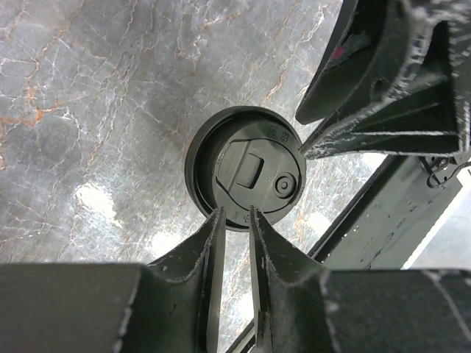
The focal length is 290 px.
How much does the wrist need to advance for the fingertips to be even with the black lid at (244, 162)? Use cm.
The black lid at (244, 162): 4.3cm.
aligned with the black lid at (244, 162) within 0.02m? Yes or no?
Yes
